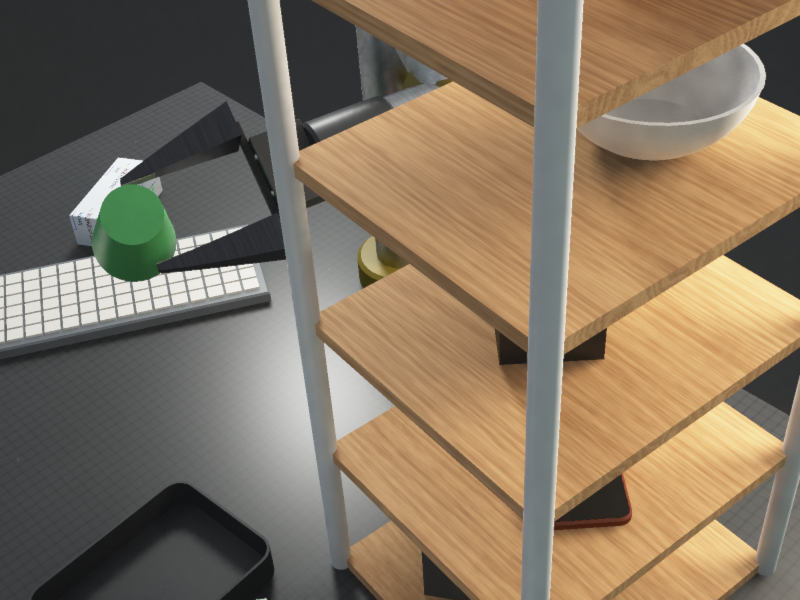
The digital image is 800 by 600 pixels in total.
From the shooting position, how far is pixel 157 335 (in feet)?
3.89

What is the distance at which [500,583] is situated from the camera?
76.2cm

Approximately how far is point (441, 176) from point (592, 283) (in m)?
0.13

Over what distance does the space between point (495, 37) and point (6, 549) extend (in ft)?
2.26

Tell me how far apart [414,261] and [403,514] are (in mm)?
259

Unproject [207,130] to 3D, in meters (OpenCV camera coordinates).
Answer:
(-0.159, -0.140, 0.941)

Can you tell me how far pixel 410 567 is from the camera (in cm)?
93.4

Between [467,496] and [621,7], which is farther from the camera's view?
[467,496]

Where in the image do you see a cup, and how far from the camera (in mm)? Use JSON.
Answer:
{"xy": [132, 234], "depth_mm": 885}

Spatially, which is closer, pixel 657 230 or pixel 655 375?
pixel 657 230

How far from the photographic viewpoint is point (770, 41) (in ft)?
10.55

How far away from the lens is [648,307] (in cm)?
76.9

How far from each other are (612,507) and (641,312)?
141 millimetres

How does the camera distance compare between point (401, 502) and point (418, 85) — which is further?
point (418, 85)

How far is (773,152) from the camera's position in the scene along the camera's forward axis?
2.200 ft

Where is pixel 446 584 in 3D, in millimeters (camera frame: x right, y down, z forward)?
(37, 224, 897)

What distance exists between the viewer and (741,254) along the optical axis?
98.49 inches

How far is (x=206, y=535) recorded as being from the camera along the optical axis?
0.98 m
